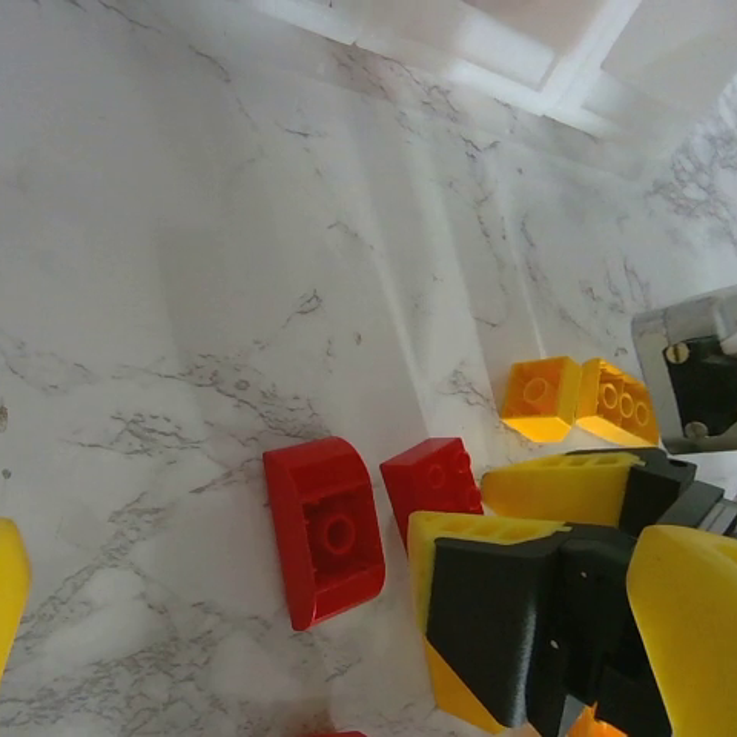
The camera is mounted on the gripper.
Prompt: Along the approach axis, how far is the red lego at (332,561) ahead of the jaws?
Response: It's 3.1 inches.

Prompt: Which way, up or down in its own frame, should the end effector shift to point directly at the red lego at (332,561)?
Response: Move the gripper down.

